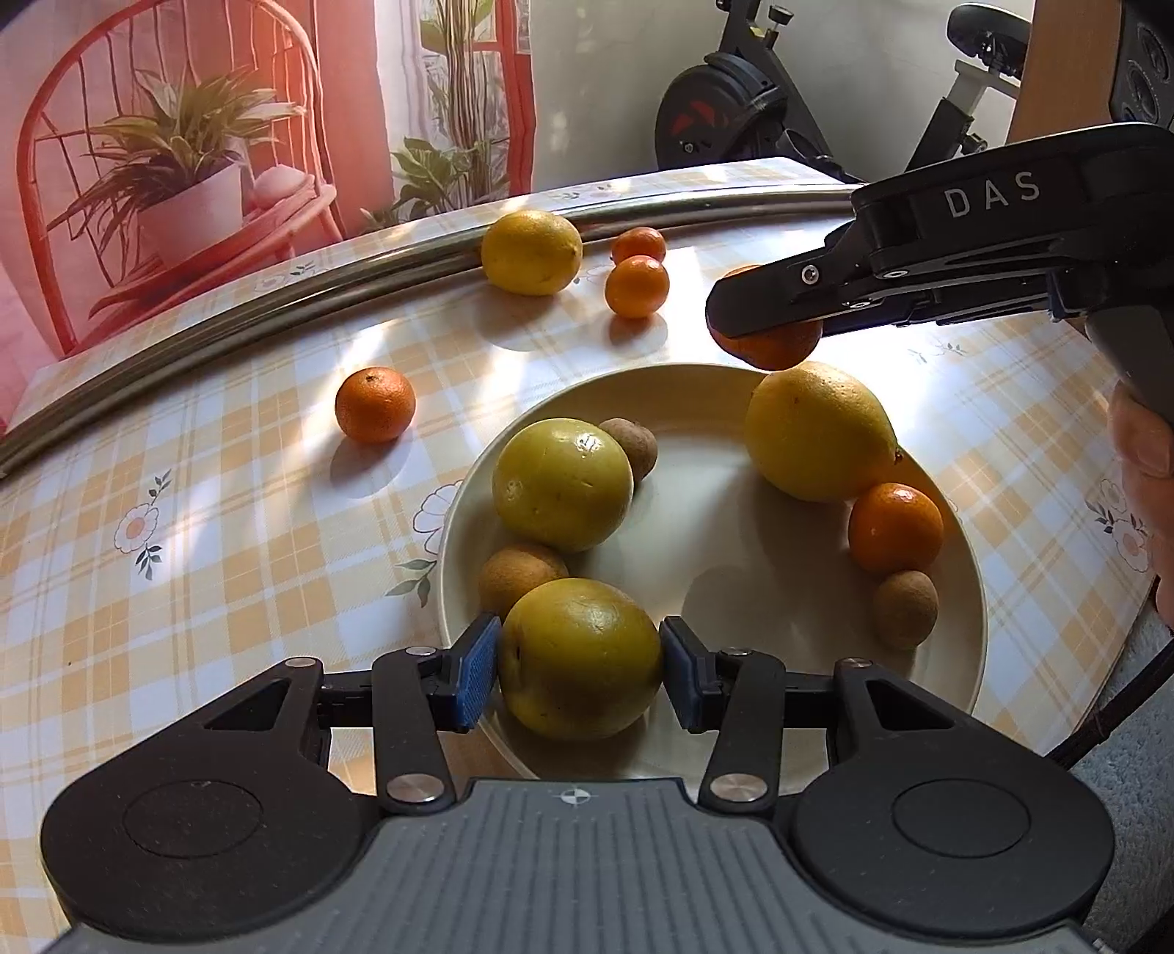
1. The plate — depth?
a: 154 millimetres b: 324 millimetres c: 471 millimetres d: 223 millimetres
a
2. The yellow-green citrus — depth?
a: 227 millimetres b: 423 millimetres c: 122 millimetres
c
3. With the gripper opened to 30 millimetres, will the yellow-green citrus fit between the fingers?
a: Yes b: No
b
4. Work out how far the plate seen at (954,660) is from the yellow-green citrus seen at (579,657).
a: 138 millimetres b: 488 millimetres c: 259 millimetres d: 918 millimetres
a
